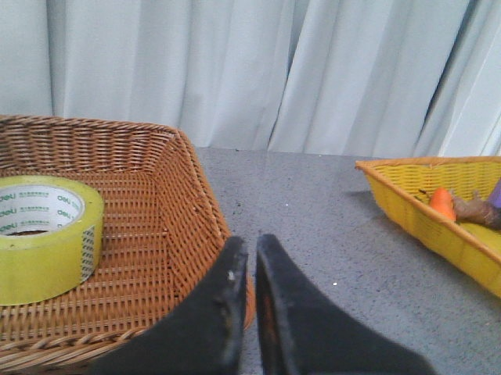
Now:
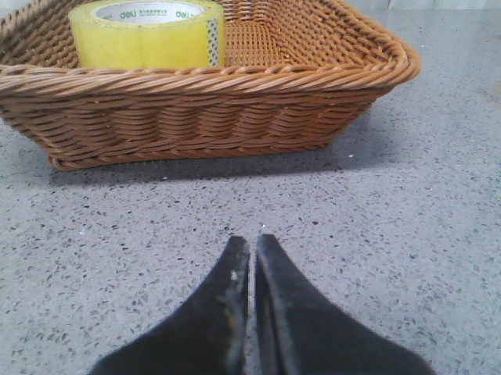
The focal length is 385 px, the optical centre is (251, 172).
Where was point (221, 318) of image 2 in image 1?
on the gripper
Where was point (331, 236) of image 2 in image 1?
out of view
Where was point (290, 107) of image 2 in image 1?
hidden
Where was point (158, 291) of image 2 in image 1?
out of view
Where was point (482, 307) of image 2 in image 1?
out of view
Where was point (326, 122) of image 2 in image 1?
hidden
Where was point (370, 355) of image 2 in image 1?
on the gripper
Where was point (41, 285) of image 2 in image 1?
out of view
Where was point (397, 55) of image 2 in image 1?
hidden
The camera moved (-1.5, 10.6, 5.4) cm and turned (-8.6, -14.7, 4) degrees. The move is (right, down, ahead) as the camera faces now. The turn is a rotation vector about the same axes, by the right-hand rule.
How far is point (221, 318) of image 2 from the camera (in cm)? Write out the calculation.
Match in image 1: it moves with the camera, so can't triangulate
Depth by eye ~ 6.8 cm
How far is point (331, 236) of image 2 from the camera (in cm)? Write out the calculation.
Match in image 1: out of view, so can't triangulate
Depth by eye ~ 18.8 cm
